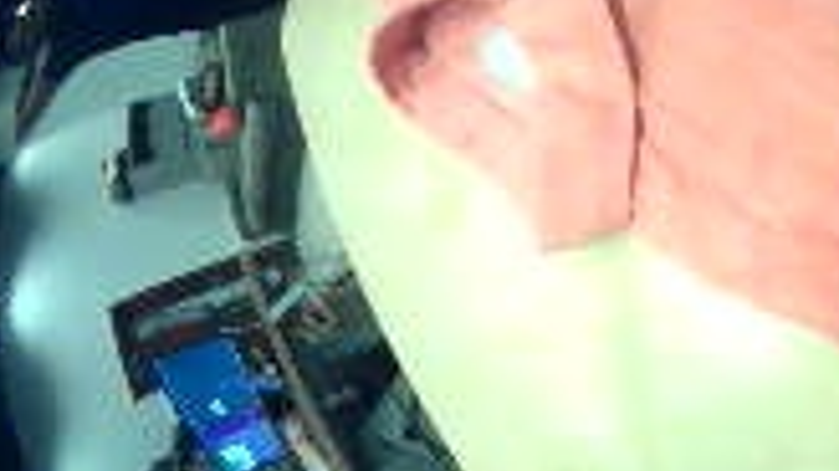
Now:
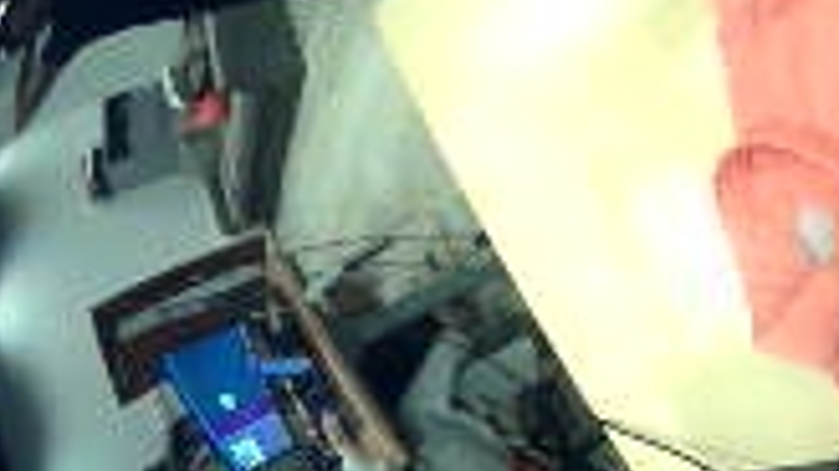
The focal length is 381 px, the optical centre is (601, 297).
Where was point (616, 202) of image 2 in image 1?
[435, 251]
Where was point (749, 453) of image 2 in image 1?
out of view
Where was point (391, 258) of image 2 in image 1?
hidden
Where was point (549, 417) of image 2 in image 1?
hidden
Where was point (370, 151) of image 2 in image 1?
hidden
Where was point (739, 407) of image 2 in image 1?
out of view
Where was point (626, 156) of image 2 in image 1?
[434, 190]
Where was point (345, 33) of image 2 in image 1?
hidden
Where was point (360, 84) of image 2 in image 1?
hidden
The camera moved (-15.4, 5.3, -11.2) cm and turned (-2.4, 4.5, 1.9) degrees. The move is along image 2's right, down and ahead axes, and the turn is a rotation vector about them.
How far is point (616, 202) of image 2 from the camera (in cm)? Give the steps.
Match in image 1: (435, 251)
Lens distortion: too large to triangulate
Estimated depth ~ 36.0 cm
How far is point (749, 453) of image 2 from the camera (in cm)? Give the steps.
Match in image 1: out of view, so can't triangulate
Estimated depth ~ 39.4 cm
